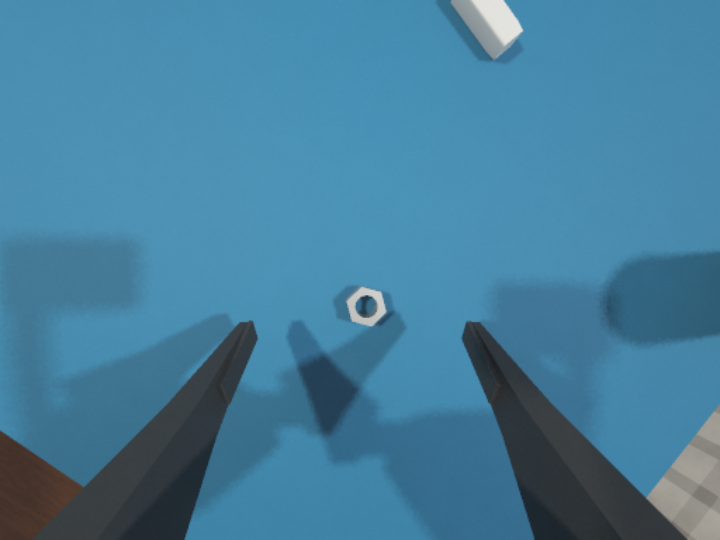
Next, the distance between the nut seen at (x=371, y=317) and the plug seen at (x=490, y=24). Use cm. Around 16.8 centimetres
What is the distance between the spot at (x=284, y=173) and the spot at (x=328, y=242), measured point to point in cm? Around 4.5 centimetres
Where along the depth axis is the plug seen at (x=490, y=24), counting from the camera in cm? Around 14.3 centimetres
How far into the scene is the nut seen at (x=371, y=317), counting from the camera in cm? Around 14.5 centimetres
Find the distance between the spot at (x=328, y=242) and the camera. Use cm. Around 15.2 centimetres
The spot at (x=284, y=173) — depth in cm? Around 14.8 centimetres
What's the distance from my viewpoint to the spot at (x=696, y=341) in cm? Around 17.4 centimetres
